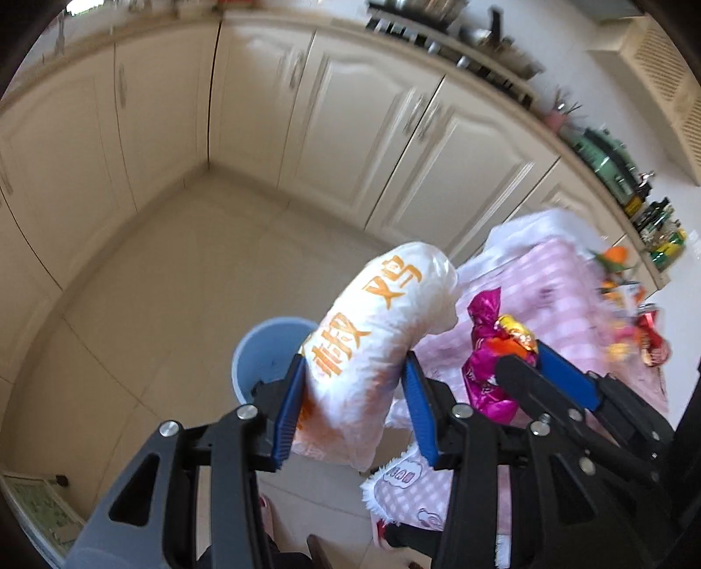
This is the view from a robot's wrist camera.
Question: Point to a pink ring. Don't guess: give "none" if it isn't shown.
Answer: none

Question: Estimate how far from the lens the surface at x=430, y=137 is. Give it in m.
Answer: 0.694 metres

